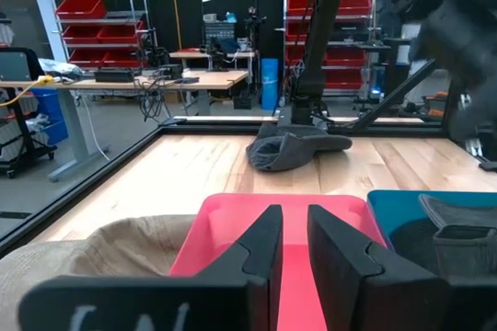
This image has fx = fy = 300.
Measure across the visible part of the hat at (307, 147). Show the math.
True size: about 22.1 cm
Opposite edges: (247, 147), (349, 147)
Size in pixels = 349 - 247 = 102 px
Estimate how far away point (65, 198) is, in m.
0.469
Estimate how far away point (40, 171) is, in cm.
311.4
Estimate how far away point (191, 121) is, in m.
0.854
